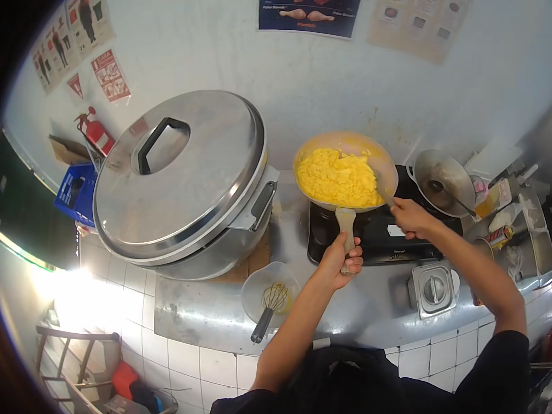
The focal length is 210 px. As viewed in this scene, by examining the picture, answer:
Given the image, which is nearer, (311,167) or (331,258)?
(331,258)

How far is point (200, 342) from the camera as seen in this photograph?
58.3 centimetres

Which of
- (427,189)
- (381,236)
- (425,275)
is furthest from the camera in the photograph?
(381,236)

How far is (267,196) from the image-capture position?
1.408 feet

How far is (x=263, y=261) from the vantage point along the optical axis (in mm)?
695

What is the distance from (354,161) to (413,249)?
0.423 meters

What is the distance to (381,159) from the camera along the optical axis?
0.610m

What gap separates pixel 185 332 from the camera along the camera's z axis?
60.0cm

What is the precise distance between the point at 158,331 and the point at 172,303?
14.2 cm

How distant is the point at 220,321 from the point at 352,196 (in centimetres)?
57.9

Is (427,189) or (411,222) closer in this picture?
(411,222)

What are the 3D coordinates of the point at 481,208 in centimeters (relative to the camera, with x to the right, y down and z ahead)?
(89.9, 0.9, 60.7)

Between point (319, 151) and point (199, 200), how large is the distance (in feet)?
1.502

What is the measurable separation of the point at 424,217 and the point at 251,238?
1.433ft

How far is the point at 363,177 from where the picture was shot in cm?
56.1

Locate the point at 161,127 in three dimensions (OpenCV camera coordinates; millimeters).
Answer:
(-245, -160, 371)

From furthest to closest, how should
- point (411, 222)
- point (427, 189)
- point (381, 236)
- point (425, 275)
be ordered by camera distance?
point (381, 236) > point (427, 189) > point (425, 275) > point (411, 222)

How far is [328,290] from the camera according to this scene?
1.204 ft

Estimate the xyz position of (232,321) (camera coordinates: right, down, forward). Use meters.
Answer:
(-0.159, 0.370, 0.613)

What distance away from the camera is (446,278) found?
0.502 metres

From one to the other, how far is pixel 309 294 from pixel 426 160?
624mm

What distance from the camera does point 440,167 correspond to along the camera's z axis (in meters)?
0.618

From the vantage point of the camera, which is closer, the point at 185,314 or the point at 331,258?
the point at 331,258
